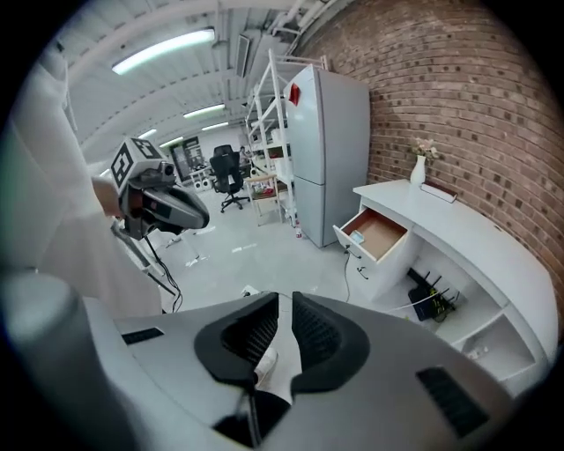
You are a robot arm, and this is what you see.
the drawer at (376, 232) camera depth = 784 mm
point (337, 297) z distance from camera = 1010 mm
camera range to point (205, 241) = 1940 mm
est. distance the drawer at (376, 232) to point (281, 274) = 942 mm
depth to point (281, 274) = 1301 mm
